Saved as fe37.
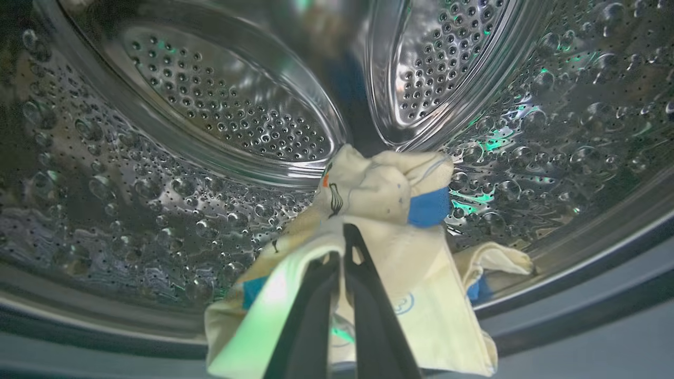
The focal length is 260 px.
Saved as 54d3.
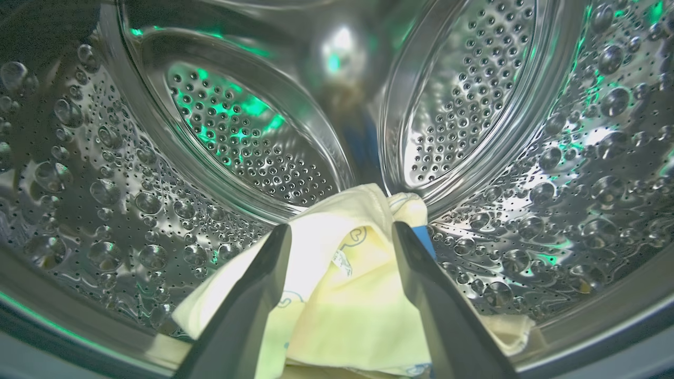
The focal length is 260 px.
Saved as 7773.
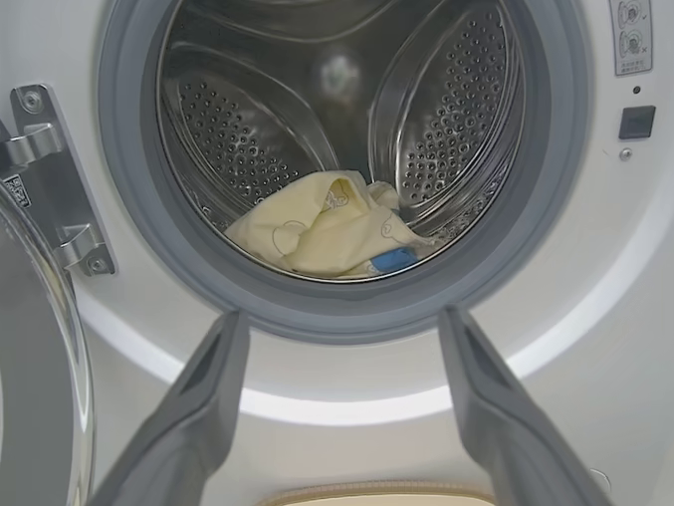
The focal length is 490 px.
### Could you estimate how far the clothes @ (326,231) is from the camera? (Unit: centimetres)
48.8 cm

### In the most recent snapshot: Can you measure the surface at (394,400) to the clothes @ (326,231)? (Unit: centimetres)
17.6 cm

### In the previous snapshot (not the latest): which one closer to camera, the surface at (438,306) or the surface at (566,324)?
the surface at (438,306)

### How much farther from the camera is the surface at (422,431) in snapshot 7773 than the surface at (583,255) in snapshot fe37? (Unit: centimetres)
34.3 cm

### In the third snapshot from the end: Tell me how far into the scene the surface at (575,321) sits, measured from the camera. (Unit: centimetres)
11.3 cm

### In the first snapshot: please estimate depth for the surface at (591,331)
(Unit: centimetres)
10.9 cm

